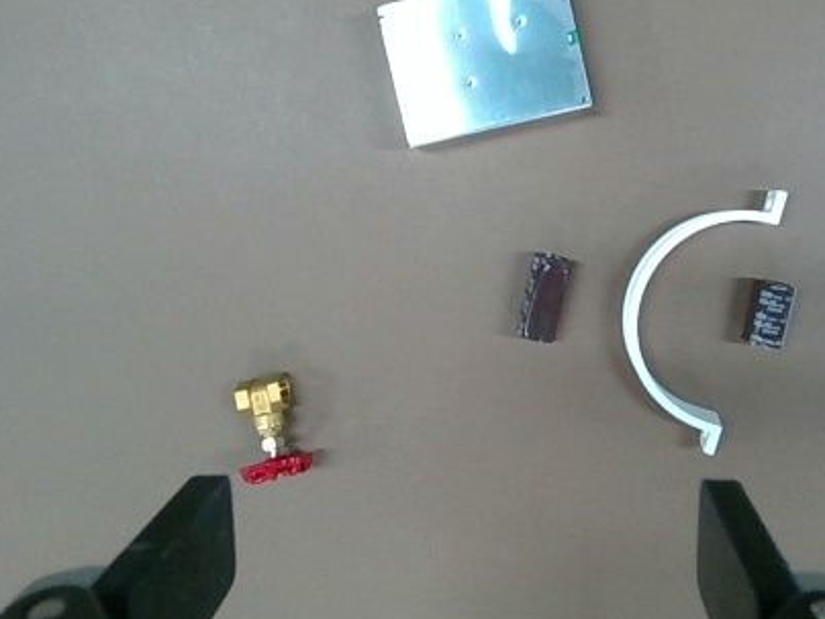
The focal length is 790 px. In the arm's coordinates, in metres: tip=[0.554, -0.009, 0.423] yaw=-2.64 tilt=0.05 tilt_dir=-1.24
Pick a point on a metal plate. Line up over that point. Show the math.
Metal plate: at (482, 56)
Going straight down, the gripper lands at: (498, 283)
Error right in the image ≈ -0.006 m
Error up in the image ≈ 0.161 m
Image right, in the arm's axes = (cos(yaw), sin(yaw)) = (cos(-2.64), sin(-2.64)) = (-0.877, -0.481)
Image up, in the arm's axes = (-sin(yaw), cos(yaw)) = (0.481, -0.877)
Move = error right · image right + error up · image up = -0.006 · (-0.877, -0.481) + 0.161 · (0.481, -0.877) = (0.083, -0.138) m
Target = tip + move = (0.554, -0.009) + (0.083, -0.138) = (0.637, -0.147) m
Length of the move = √(0.083² + (-0.138)²) = 0.161 m
Already lined up (within 0.02 m)? 0.161 ≥ 0.02, so no
